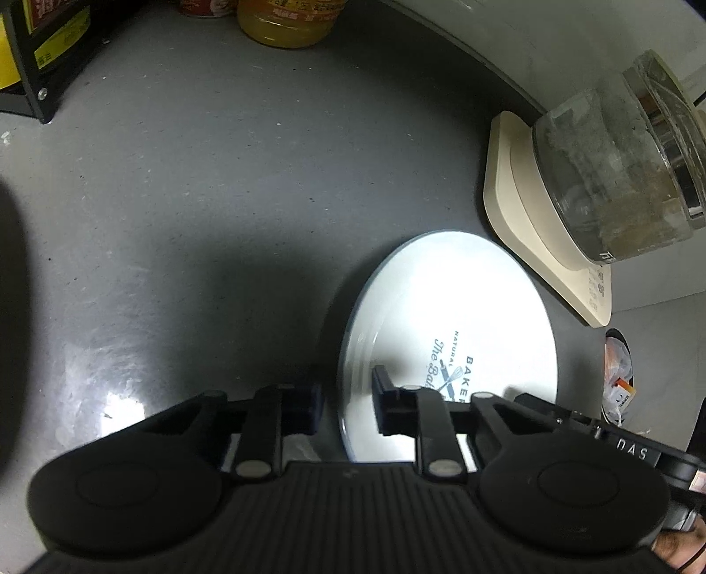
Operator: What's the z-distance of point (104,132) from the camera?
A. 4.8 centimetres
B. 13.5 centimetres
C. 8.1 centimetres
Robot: B. 13.5 centimetres
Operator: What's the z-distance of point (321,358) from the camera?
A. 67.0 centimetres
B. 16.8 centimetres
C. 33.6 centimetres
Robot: B. 16.8 centimetres
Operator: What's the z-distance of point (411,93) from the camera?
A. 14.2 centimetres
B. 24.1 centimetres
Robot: B. 24.1 centimetres
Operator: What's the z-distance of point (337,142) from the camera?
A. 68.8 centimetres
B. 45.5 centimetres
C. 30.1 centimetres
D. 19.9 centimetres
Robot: D. 19.9 centimetres
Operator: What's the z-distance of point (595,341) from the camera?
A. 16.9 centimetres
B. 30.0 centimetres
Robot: B. 30.0 centimetres
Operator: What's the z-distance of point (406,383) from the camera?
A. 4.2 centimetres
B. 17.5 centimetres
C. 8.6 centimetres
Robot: B. 17.5 centimetres
